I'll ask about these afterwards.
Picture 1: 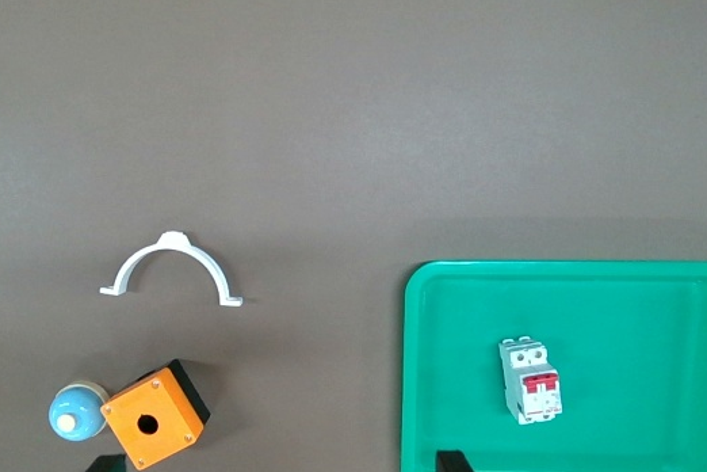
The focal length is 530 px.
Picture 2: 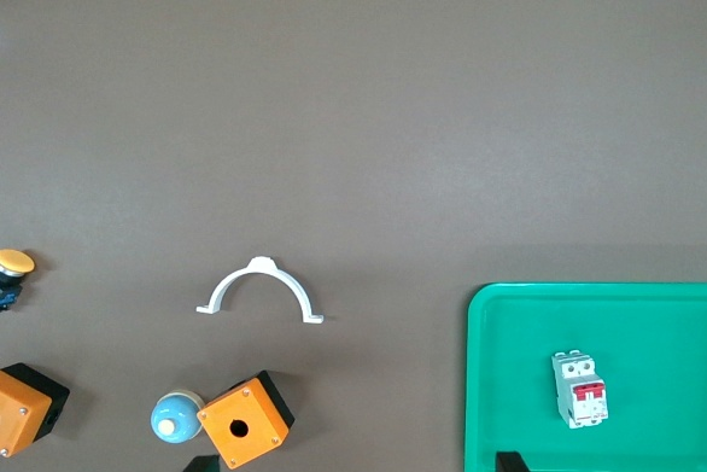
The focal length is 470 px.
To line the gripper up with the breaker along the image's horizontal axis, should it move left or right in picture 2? right
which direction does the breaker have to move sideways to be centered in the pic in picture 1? left
